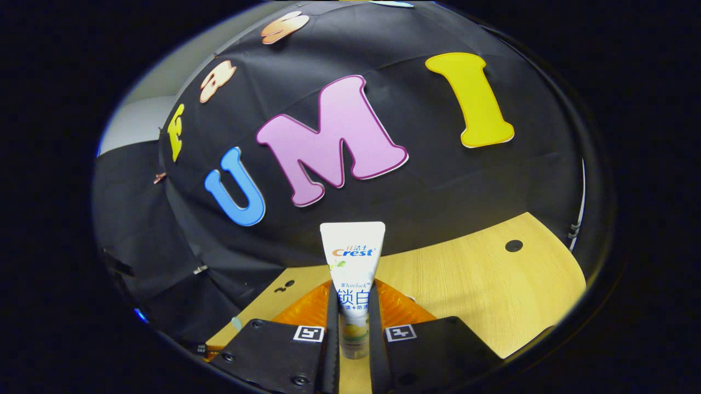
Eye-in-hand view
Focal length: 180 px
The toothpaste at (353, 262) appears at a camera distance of 0.11 m.
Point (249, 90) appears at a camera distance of 0.39 m.
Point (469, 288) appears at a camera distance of 0.28 m.
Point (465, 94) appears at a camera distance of 0.30 m.
